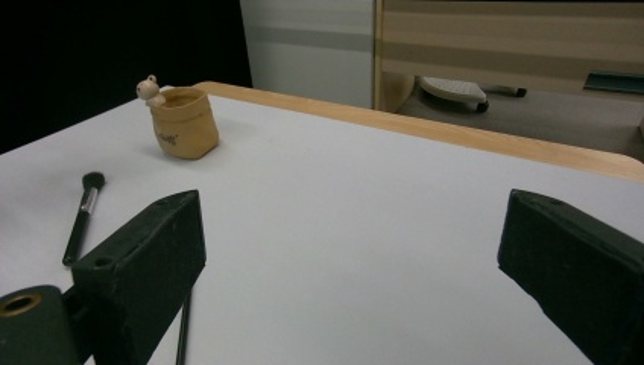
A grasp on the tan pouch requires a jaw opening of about 7.6 cm.
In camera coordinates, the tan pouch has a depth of 42.1 cm.
